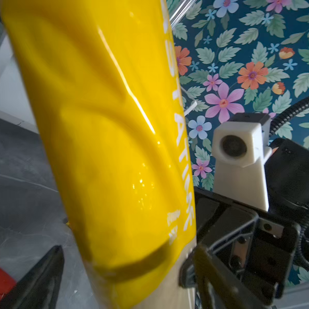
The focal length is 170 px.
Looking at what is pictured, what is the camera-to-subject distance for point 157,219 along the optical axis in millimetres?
88

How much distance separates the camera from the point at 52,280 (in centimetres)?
7.3

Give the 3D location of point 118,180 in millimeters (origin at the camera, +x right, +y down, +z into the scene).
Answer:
(-15, 10, 68)

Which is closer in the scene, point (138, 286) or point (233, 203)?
point (138, 286)

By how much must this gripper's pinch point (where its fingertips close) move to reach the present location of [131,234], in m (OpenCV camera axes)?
(0.003, -0.017, -0.013)

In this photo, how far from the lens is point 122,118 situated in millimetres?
61

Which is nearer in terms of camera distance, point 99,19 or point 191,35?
point 99,19

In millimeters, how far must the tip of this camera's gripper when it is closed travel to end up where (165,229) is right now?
24

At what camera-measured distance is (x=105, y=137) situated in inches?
2.36

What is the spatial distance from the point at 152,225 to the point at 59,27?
8.3cm

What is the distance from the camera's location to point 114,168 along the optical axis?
65mm

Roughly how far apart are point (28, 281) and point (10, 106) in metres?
0.254

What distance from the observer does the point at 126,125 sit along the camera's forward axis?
0.207 feet

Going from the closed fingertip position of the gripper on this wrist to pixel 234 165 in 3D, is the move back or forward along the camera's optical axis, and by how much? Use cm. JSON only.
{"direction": "forward", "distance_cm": 8.4}

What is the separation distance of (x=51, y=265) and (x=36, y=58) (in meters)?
0.079

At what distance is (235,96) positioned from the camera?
0.678 meters

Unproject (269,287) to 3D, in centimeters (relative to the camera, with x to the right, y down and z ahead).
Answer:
(9.5, 10.4, 15.8)

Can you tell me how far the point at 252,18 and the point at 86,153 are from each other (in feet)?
2.683

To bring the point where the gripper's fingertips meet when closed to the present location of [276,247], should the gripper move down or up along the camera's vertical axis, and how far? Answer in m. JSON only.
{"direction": "down", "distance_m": 0.022}

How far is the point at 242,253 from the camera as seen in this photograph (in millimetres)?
162

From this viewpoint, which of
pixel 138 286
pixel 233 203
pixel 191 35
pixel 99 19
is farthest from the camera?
pixel 191 35

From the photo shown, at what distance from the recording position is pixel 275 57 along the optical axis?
0.637 metres

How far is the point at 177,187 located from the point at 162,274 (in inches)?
1.94

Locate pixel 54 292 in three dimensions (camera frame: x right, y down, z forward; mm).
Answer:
(-48, 62, 75)

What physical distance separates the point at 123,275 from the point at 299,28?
824mm

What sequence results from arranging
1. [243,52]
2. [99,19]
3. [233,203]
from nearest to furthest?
[99,19], [233,203], [243,52]
